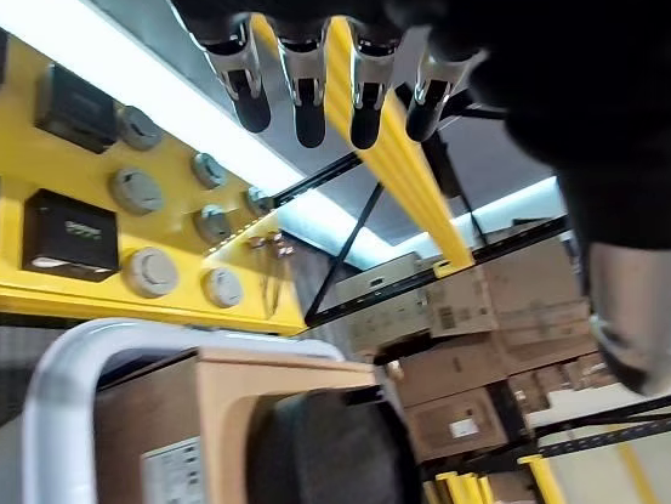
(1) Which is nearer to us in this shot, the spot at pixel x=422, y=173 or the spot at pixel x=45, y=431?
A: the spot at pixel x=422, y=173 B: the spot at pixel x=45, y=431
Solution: B
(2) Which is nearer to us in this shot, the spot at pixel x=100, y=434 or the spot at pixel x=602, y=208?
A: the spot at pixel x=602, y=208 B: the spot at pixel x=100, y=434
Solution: A
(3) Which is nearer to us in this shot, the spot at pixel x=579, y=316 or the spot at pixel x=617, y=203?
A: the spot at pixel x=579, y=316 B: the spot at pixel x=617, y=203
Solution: B
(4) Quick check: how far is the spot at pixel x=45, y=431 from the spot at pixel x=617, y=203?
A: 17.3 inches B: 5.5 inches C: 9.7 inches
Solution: C
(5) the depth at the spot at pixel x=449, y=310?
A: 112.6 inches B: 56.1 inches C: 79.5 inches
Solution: B
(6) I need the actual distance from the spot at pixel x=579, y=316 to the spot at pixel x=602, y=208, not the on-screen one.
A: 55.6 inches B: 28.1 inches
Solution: A
